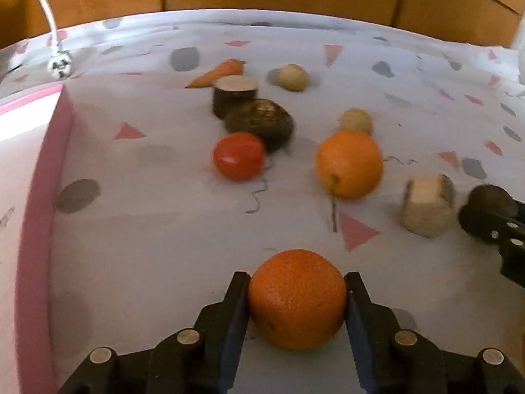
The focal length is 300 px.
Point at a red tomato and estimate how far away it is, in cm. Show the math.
Position in the image: (239, 153)
Opposite edges: (212, 156), (264, 156)
Size in pixels = 264 - 212 = 52 px
Physical size ≈ 3.0 cm
Depth = focal length * physical size / size in pixels = 300 * 3.0 / 52 = 17.3 cm
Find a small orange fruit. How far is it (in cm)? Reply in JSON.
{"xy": [296, 291], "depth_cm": 9.4}
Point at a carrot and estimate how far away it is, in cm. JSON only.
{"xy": [231, 67], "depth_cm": 25.0}
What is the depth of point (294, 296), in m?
0.093
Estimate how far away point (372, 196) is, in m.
0.183
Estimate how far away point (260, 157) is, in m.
0.168
